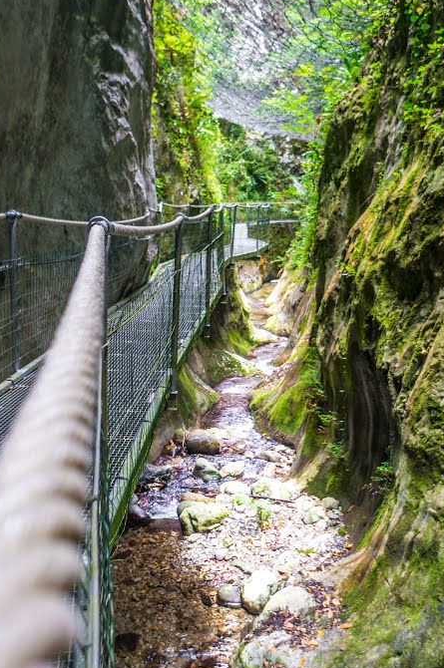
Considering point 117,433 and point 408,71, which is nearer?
point 117,433

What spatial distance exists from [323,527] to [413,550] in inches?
77.1

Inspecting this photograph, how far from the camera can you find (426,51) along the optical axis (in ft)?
14.4

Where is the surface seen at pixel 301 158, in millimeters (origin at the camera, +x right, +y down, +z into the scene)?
(2839, -6197, 20454)

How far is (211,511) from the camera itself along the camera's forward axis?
4.99 meters

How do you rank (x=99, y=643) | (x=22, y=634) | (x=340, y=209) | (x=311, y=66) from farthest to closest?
(x=311, y=66) > (x=340, y=209) > (x=99, y=643) > (x=22, y=634)

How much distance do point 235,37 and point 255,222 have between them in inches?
209

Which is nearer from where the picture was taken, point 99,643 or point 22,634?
point 22,634

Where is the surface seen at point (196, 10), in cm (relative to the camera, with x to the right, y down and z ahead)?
(-38, -481, 880)

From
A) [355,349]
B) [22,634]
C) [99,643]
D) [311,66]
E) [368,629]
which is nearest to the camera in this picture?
[22,634]

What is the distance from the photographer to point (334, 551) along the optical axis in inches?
164

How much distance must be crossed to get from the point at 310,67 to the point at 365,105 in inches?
129

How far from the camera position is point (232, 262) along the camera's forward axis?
35.1ft

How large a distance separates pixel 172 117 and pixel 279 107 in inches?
88.4

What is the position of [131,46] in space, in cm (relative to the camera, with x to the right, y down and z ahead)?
(-90, -284, 583)

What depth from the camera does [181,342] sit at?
210 inches

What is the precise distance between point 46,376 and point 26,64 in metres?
4.42

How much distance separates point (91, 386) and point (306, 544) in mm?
4057

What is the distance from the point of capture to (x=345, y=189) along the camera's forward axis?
596 centimetres

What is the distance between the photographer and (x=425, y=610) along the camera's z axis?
2389 mm

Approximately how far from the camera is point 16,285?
357cm

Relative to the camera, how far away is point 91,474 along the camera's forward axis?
3.72ft

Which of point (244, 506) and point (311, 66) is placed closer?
point (244, 506)
